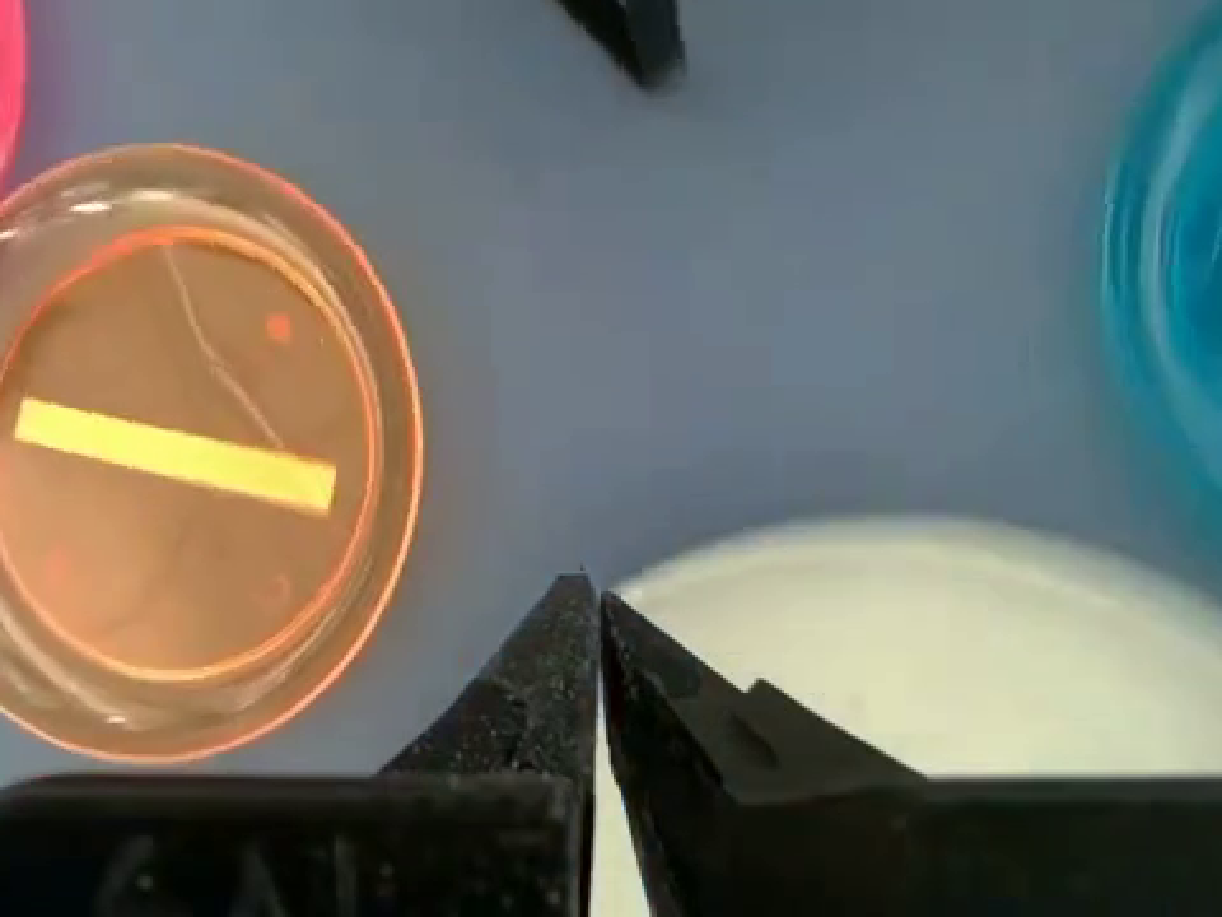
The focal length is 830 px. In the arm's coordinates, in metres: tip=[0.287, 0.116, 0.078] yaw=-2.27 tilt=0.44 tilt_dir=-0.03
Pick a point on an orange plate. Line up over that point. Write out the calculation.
Orange plate: pixel (156, 457)
Going straight down, the gripper lands at: (653, 539)
Offset right in the image ≈ -0.132 m
Offset up in the image ≈ 0.018 m
Image right, in the arm's axes = (cos(yaw), sin(yaw)) = (cos(-2.27), sin(-2.27)) = (-0.644, -0.765)
Image up, in the arm's axes = (-sin(yaw), cos(yaw)) = (0.765, -0.644)
Move = offset right × image right + offset up × image up = -0.132 × (-0.644, -0.765) + 0.018 × (0.765, -0.644) = (0.099, 0.089) m
Target = tip + move = (0.287, 0.116) + (0.099, 0.089) = (0.386, 0.205) m
Distance to move = √(0.099² + 0.089²) = 0.133 m
Lined up before the move (within 0.02 m)? 0.133 ≥ 0.02, so no
